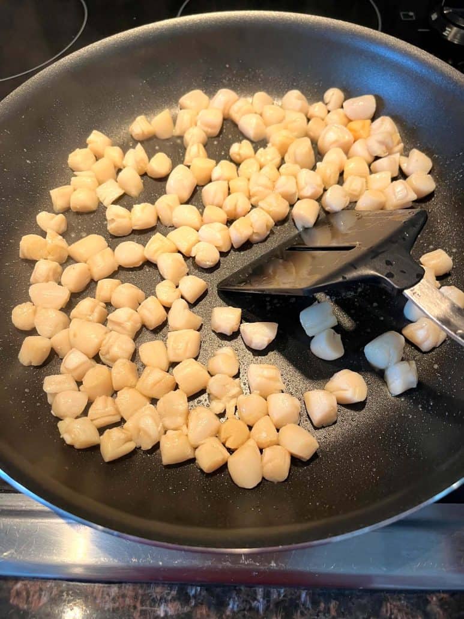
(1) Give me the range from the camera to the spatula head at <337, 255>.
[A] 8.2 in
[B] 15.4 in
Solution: B
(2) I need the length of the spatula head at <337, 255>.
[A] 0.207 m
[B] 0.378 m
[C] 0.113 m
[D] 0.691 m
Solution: C
